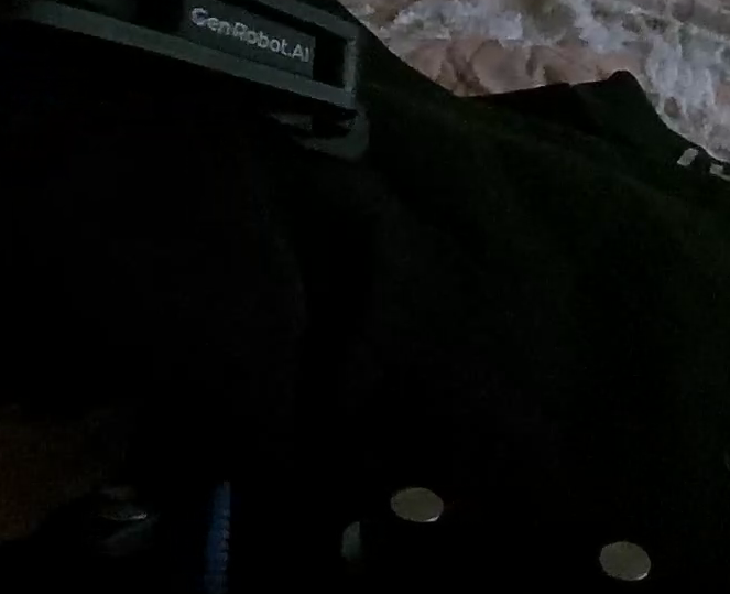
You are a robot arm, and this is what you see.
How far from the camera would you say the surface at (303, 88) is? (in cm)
11.2 cm
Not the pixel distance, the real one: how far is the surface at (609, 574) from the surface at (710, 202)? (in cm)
18.1 cm
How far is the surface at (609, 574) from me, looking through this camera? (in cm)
7.4 cm
